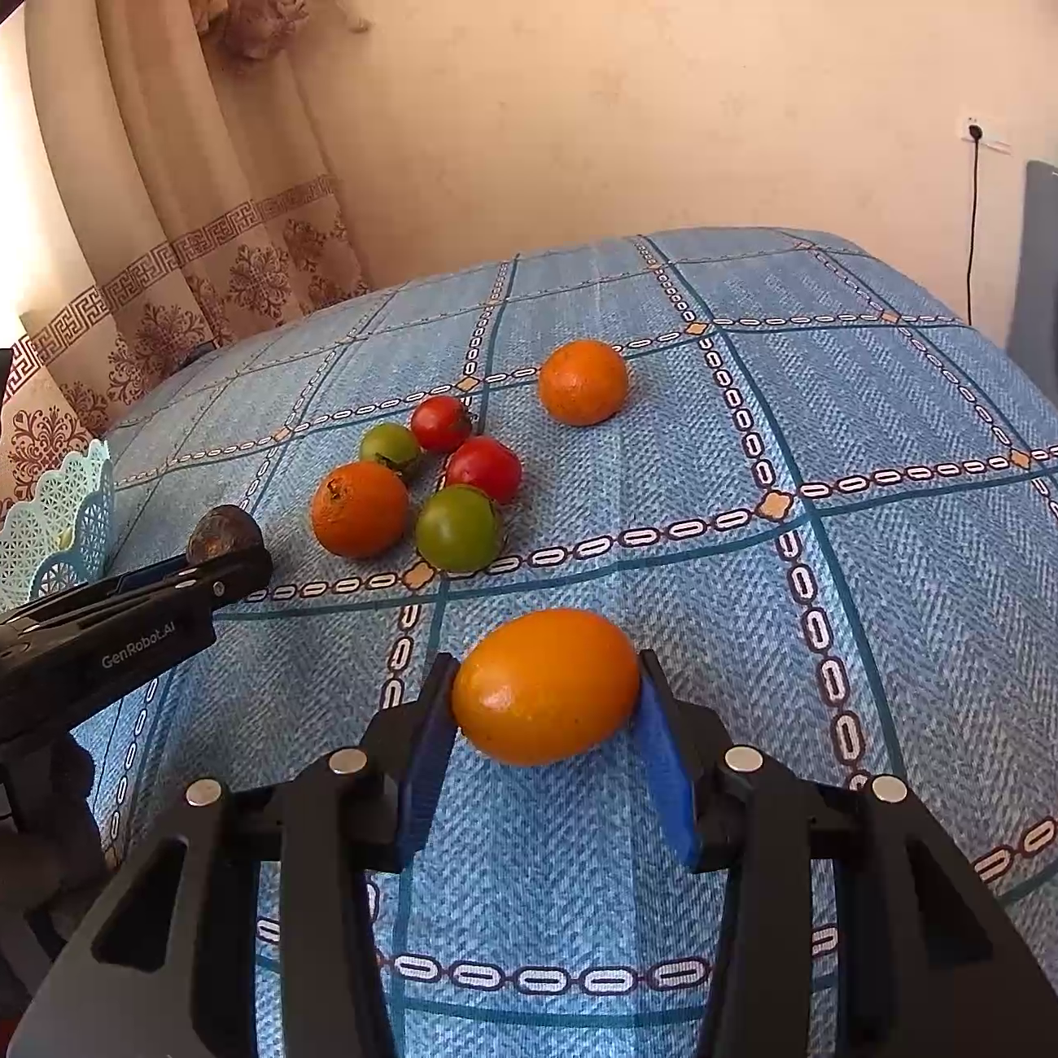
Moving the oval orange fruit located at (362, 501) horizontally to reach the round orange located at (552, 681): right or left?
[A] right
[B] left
[A] right
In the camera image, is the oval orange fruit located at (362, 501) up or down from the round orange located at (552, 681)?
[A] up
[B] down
[A] up
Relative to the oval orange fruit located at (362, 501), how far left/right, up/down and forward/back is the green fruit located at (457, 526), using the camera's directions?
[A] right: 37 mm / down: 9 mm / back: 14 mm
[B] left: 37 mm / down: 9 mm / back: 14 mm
[A] right: 37 mm / down: 9 mm / back: 14 mm
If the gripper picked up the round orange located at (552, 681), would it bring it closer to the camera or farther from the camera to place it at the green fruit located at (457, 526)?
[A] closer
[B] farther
[B] farther
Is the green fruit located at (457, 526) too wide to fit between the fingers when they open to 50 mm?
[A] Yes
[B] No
[B] No
